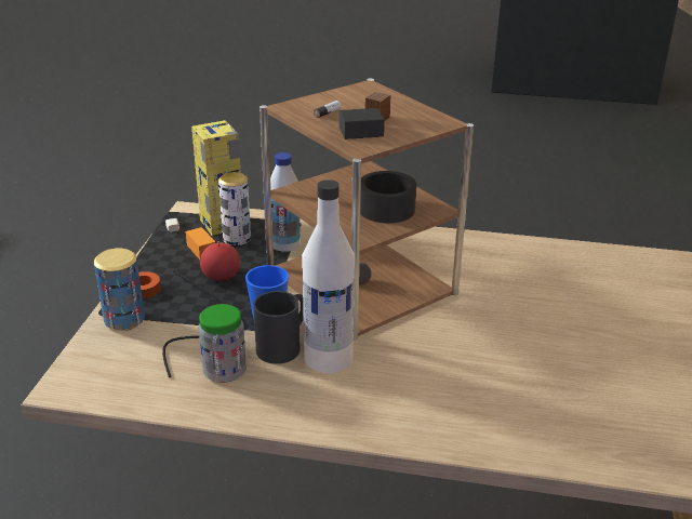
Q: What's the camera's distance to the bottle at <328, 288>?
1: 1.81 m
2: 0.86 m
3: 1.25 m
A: 3: 1.25 m
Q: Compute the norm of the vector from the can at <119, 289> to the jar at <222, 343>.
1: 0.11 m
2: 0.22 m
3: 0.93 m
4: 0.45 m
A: 2: 0.22 m
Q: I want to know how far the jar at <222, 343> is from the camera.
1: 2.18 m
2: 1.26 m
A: 2: 1.26 m
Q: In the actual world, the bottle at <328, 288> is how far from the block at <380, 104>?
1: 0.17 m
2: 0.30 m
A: 2: 0.30 m
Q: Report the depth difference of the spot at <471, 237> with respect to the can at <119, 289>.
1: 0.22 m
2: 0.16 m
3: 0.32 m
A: 3: 0.32 m
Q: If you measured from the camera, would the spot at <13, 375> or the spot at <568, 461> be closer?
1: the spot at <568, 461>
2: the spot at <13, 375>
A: 1: the spot at <568, 461>
